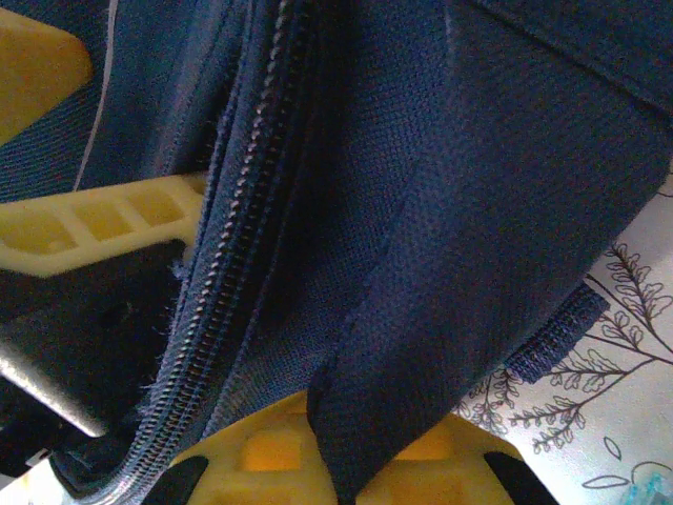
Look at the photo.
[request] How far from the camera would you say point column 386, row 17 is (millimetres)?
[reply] 80 millimetres.
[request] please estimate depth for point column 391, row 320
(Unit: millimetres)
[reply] 72 millimetres.
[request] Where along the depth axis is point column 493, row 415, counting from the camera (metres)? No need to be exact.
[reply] 0.11 metres.
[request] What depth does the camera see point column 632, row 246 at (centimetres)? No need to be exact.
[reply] 9 centimetres.
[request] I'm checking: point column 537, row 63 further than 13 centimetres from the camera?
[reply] No.
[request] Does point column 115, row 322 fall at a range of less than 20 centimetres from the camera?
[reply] Yes.
